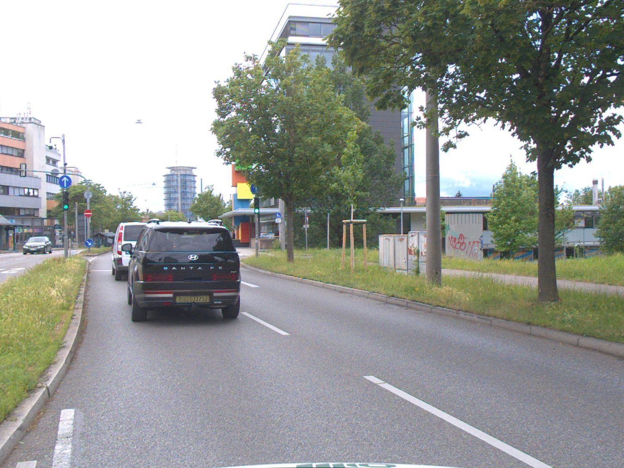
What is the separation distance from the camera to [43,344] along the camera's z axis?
303 inches

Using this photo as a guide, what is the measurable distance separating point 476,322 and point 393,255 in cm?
977

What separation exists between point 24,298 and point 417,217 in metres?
58.6

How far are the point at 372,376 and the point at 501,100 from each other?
560 cm

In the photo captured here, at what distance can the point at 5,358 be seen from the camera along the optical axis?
6.89m

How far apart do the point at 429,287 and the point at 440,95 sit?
4199 millimetres

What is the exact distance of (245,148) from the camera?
2821 cm

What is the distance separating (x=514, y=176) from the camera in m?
48.7

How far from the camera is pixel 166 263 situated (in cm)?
993

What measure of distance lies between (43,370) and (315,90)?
2177 cm

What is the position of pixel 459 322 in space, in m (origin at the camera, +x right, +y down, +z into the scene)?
(2.53, 1.45, 10.82)

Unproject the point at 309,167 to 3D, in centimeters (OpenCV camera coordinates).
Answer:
(-8, -259, 2582)

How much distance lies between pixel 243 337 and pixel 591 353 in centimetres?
474

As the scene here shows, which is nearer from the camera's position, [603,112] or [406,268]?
[603,112]

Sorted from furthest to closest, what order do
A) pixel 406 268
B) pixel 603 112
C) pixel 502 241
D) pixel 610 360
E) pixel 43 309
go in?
pixel 502 241 → pixel 406 268 → pixel 603 112 → pixel 43 309 → pixel 610 360

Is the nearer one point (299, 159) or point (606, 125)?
point (606, 125)

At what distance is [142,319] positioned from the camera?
10611 millimetres

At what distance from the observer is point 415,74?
1193 centimetres

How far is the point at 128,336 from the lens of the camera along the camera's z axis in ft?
31.2

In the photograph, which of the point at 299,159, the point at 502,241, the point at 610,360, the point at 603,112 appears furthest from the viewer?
the point at 502,241

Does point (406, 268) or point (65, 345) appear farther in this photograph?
point (406, 268)

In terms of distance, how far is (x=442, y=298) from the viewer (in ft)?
42.4

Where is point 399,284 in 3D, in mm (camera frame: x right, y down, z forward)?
(2163, 1202, 15645)
